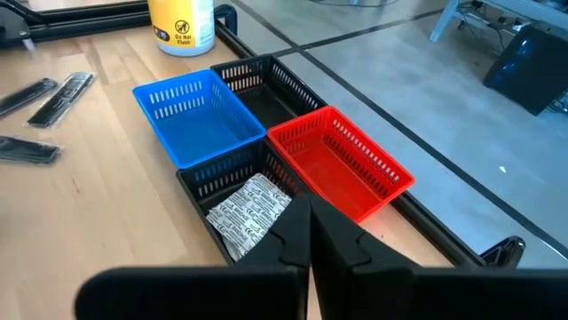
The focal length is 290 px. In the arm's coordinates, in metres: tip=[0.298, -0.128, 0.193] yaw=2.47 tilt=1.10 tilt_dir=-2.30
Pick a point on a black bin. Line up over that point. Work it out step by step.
Black bin: at (209, 181)
Spot straight below the gripper: below the picture
Gap right in the picture: about -0.075 m
Gap up in the picture: about 0.145 m
Picture right, in the arm's axes = (cos(yaw), sin(yaw)) = (cos(2.47), sin(2.47)) = (-0.783, 0.622)
Picture up, in the arm's axes = (-sin(yaw), cos(yaw)) = (-0.622, -0.783)
Move = gap right * picture right + gap up * picture up = -0.075 * (-0.783, 0.622) + 0.145 * (-0.622, -0.783) = (-0.031, -0.160) m
Target = tip + move = (0.298, -0.128) + (-0.031, -0.160) = (0.267, -0.288) m
Distance to move = sqrt((-0.031)^2 + (-0.160)^2) = 0.163 m
Lined up already (within 0.02 m)? 0.163 >= 0.02, so no
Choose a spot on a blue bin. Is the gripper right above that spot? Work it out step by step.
Blue bin: at (204, 124)
Spot straight below the gripper: below the picture
Gap right in the picture: about -0.102 m
Gap up in the picture: about 0.260 m
Picture right, in the arm's axes = (cos(yaw), sin(yaw)) = (cos(2.47), sin(2.47)) = (-0.783, 0.622)
Picture up, in the arm's axes = (-sin(yaw), cos(yaw)) = (-0.622, -0.783)
Move = gap right * picture right + gap up * picture up = -0.102 * (-0.783, 0.622) + 0.260 * (-0.622, -0.783) = (-0.082, -0.267) m
Target = tip + move = (0.298, -0.128) + (-0.082, -0.267) = (0.216, -0.395) m
Distance to move = sqrt((-0.082)^2 + (-0.267)^2) = 0.279 m
Lined up (within 0.02 m)? 0.279 >= 0.02, so no
